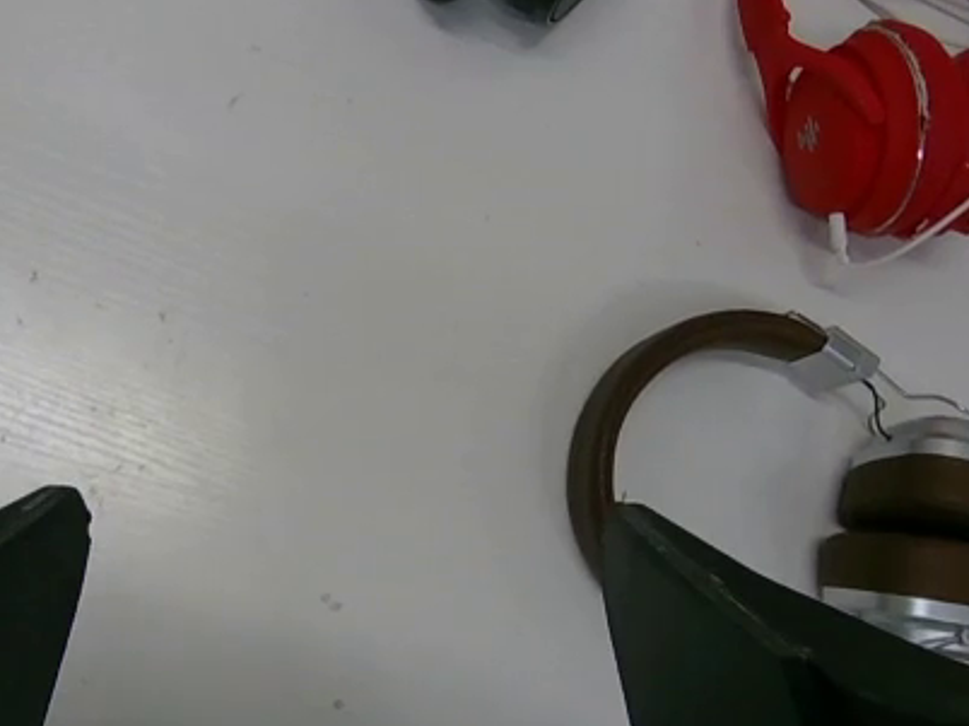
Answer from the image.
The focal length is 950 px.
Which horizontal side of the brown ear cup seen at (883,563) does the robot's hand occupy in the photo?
left
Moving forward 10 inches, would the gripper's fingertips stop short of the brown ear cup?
no
